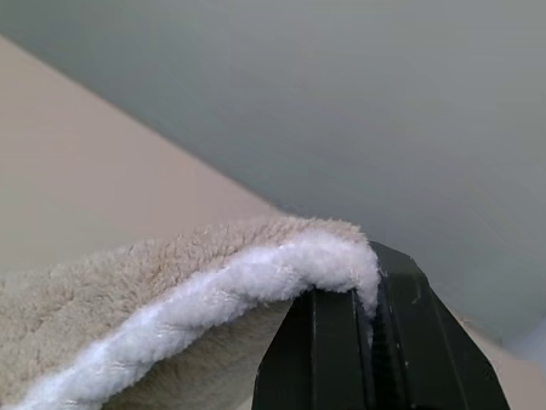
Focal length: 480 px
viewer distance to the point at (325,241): 78 mm
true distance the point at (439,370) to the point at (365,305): 15 mm
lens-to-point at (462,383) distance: 62 mm
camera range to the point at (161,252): 89 mm
